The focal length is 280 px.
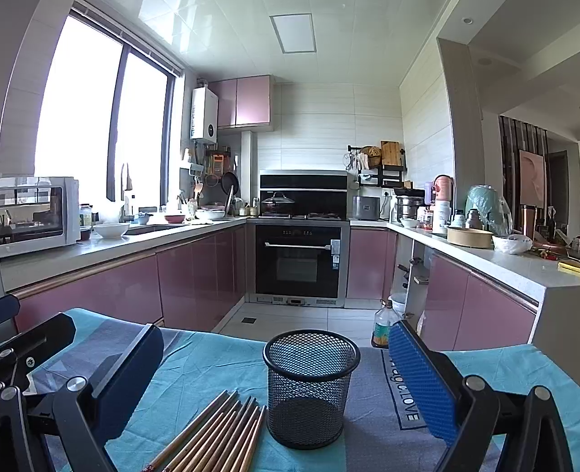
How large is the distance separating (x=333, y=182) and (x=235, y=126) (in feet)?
3.862

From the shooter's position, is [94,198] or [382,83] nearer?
[94,198]

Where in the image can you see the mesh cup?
(308,394)

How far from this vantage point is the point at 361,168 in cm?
276.2

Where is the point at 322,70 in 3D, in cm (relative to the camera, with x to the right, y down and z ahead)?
(34.7, -167.1, 244.1)

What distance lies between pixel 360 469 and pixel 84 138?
1994 mm

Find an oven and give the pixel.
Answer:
(300, 259)

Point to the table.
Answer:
(523, 370)

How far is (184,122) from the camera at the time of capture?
2378 mm

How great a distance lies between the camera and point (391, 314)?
5.401ft

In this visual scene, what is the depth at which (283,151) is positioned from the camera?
2.932 metres

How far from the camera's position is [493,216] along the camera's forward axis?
4.203 feet

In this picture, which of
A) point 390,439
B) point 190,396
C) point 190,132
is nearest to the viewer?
point 390,439

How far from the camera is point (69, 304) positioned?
630mm

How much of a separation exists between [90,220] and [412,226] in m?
2.040

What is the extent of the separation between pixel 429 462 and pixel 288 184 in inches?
109.26

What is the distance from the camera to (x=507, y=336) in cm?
54.5

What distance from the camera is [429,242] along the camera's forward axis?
1.260 m

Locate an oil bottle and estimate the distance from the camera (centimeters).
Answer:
[381,325], 163.9 centimeters

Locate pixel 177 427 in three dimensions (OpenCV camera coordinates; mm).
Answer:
(-116, 198, 222)

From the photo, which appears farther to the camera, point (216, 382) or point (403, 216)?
point (403, 216)
